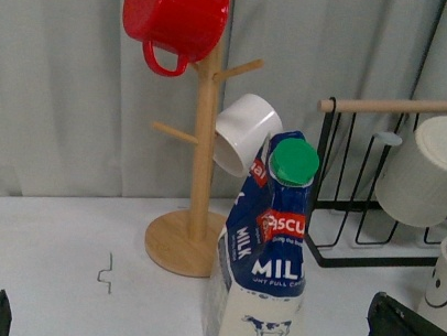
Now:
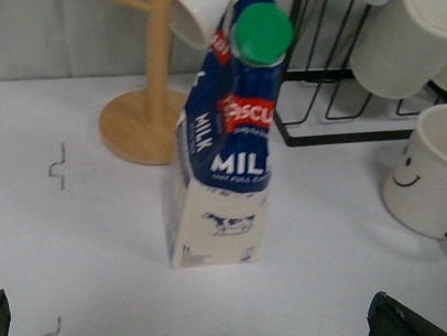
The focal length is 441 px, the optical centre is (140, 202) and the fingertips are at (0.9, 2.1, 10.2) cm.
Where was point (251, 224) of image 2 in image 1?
[288, 330]
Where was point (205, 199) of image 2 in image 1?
[245, 302]
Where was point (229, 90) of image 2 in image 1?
[267, 208]
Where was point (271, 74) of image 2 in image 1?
[303, 193]
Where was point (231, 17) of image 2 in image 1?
[268, 148]
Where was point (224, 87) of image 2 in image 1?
[262, 204]
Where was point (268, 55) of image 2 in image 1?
[300, 177]
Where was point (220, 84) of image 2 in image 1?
[259, 202]
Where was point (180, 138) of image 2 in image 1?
[222, 248]
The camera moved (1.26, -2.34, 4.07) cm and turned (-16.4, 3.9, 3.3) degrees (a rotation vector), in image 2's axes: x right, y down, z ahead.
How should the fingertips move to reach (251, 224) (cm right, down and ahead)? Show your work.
Match in image 1: (288, 330)
Lens distortion: small
With the camera's turn undone = (288, 330) rotated by (16.4, -3.9, -3.3) degrees = (254, 192)
Disparity in y = 192 − 224 = -32 px
Pixels from centre = 192 − 202 = -10 px
Depth = (focal length × move down − pixels from centre × move ahead) / disparity = (441 × (-2.34) − (-10) × 4.07) / (-32) = (-1031.94 − (-40.7)) / (-32) = -991.24 / (-32) = 31.0 cm
Right of the camera = (x − centre x) × depth / focal length = (251 − 140) × 31.0 / 441 = 7.8 cm
Down from the camera = (y − centre y) × depth / focal length = (224 − 202) × 31.0 / 441 = 1.5 cm
From the fingertips = (right, down, depth) − fingertips = (7.8, 1.5, 31.0) − (0.9, 2.1, 10.2) = (6.9, -0.6, 20.8) cm
Between the fingers? no
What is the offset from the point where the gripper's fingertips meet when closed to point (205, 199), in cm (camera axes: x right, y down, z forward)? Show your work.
Match in image 1: (245, 302)
Lens distortion: small
With the camera's turn undone = (245, 302) rotated by (16.4, -3.9, -3.3) degrees = (214, 168)
Disparity in y = 168 − 199 = -31 px
Pixels from centre = 168 − 202 = -34 px
Depth = (focal length × move down − pixels from centre × move ahead) / disparity = (441 × (-2.34) − (-34) × 4.07) / (-31) = (-1031.94 − (-138.38)) / (-31) = -893.56 / (-31) = 28.8 cm
Right of the camera = (x − centre x) × depth / focal length = (205 − 140) × 28.8 / 441 = 4.2 cm
Down from the camera = (y − centre y) × depth / focal length = (199 − 202) × 28.8 / 441 = -0.2 cm
From the fingertips = (right, down, depth) − fingertips = (4.2, -0.2, 28.8) − (0.9, 2.1, 10.2) = (3.3, -2.3, 18.6) cm
Between the fingers? no
